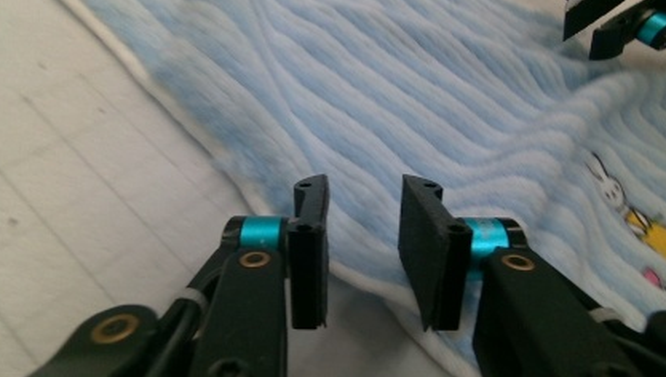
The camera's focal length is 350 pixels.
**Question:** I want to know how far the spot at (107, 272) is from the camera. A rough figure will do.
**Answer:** Its depth is about 0.10 m.

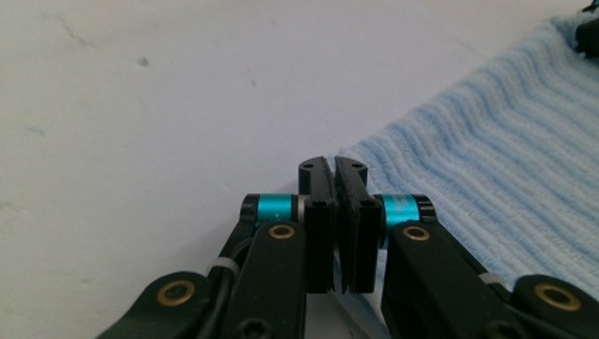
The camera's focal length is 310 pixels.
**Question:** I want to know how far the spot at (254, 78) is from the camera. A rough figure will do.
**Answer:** Its depth is about 0.17 m.

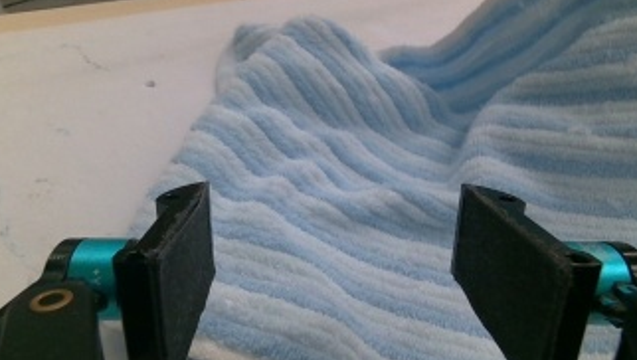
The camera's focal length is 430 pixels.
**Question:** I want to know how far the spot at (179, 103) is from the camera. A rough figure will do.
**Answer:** Its depth is about 0.23 m.

